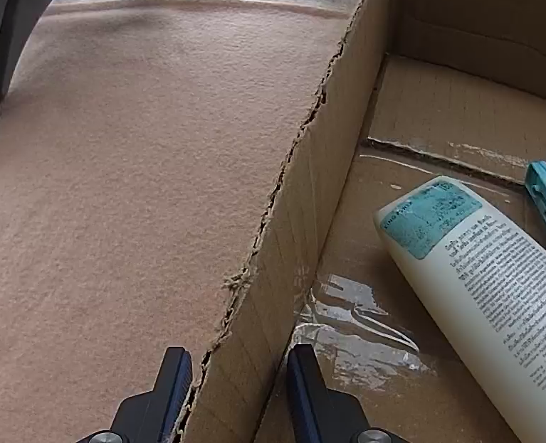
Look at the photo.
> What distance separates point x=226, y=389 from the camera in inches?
3 inches
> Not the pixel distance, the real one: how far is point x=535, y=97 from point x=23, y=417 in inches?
11 inches
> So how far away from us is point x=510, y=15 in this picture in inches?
7 inches
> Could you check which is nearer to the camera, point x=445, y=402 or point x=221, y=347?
point x=221, y=347
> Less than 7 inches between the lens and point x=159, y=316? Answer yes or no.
yes
